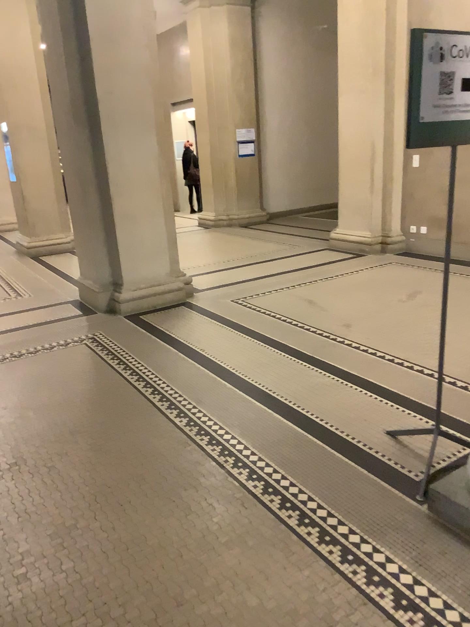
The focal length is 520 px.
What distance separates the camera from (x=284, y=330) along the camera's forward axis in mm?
4273

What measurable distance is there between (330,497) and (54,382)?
7.09 ft

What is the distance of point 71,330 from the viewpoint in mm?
4621

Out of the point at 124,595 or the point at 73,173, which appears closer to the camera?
the point at 124,595

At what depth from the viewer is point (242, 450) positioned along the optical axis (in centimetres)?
263

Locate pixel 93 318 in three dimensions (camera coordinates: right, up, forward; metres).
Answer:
(-1.34, -0.11, 4.93)

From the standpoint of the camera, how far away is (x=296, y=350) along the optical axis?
12.7 ft

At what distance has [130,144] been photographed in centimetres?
482

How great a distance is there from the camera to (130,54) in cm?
462

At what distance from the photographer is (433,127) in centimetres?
202

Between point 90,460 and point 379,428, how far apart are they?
1494mm

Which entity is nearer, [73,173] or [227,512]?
[227,512]

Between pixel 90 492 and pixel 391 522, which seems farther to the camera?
pixel 90 492

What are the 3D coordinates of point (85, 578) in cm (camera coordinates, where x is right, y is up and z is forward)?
(-54, -98, 188)

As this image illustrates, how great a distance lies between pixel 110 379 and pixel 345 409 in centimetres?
161

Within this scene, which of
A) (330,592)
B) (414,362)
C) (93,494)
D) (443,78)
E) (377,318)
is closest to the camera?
(330,592)

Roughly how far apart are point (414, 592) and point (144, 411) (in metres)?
1.81

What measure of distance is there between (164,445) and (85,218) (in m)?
2.97

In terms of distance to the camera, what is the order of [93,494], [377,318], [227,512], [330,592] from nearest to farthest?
[330,592] < [227,512] < [93,494] < [377,318]

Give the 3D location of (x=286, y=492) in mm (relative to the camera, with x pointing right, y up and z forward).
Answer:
(230, -815, 2281)

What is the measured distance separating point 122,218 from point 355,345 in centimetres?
253

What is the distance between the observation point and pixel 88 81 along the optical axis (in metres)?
4.68

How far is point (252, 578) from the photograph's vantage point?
1838mm
